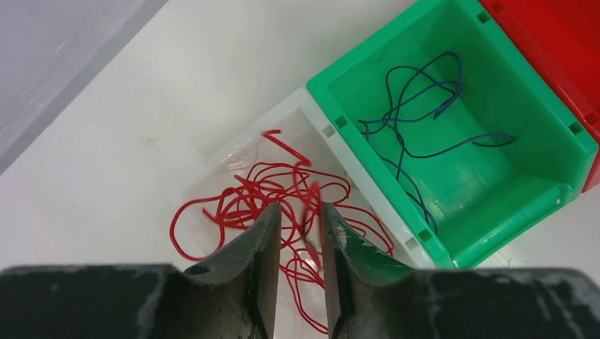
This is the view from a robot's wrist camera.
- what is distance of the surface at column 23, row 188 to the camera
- I'd say 30.4 cm.
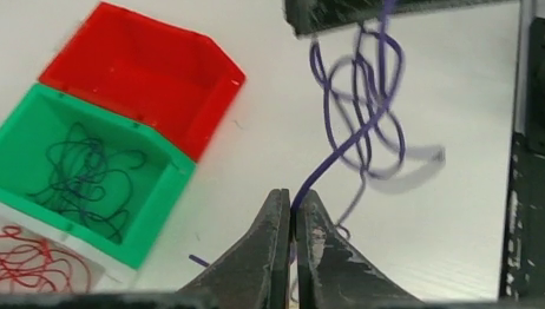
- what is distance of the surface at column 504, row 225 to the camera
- I'd say 52.9 cm.
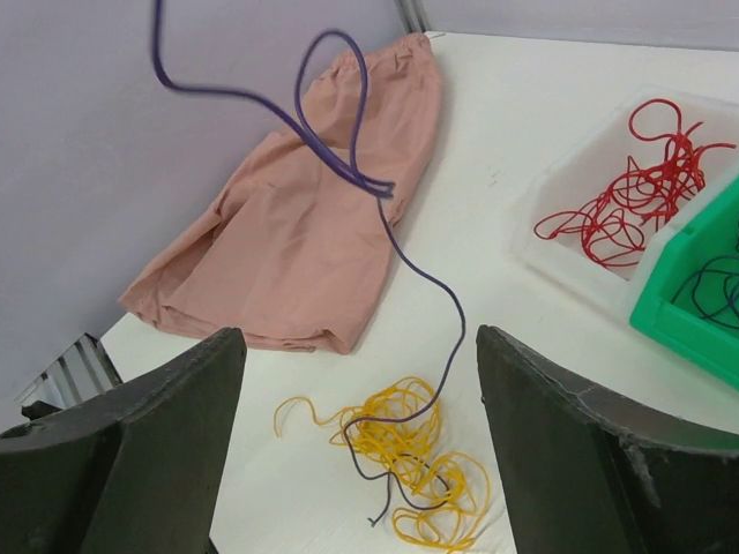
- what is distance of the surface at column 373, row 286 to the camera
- I'd say 51.5 cm.
